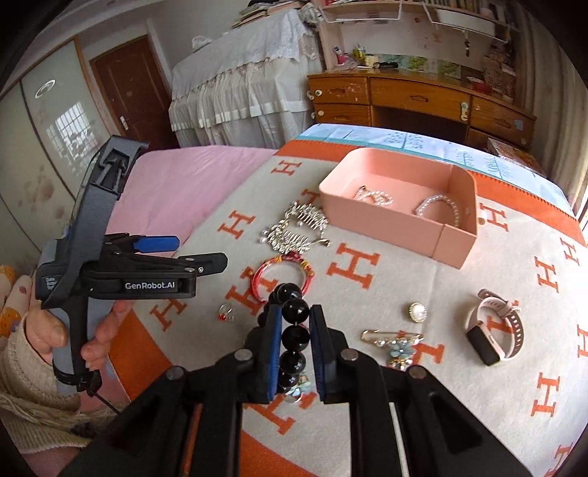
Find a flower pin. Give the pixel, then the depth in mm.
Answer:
(395,345), 158 mm

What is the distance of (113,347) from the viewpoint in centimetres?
21.6

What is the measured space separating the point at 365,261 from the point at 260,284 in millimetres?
112

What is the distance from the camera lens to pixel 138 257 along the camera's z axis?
5.46 inches

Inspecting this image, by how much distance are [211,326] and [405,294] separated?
0.195 metres

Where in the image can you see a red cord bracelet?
(282, 273)

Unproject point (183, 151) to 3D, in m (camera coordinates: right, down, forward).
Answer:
(-0.607, -0.556, 1.037)

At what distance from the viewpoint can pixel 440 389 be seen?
1.99 inches

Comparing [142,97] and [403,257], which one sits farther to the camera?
[142,97]

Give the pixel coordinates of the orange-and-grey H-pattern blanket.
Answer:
(477, 385)

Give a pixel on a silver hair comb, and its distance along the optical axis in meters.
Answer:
[294,229], 0.277 meters

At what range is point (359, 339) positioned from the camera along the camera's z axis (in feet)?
0.574

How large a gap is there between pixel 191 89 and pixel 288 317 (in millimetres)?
2119

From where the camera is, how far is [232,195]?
366 millimetres

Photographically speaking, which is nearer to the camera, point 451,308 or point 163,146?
point 451,308

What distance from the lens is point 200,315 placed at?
22.6 cm

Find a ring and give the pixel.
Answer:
(225, 312)

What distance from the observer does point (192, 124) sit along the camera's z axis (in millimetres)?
1600

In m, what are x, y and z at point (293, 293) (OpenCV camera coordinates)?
(-0.001, 0.024, 0.130)

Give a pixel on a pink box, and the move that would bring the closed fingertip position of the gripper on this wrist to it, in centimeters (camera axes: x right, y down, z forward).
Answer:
(370, 224), offset (8.0, -6.7, 9.8)

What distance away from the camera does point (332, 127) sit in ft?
1.590

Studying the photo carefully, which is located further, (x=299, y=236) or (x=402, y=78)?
(x=402, y=78)

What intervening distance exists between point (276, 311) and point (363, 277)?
0.432ft
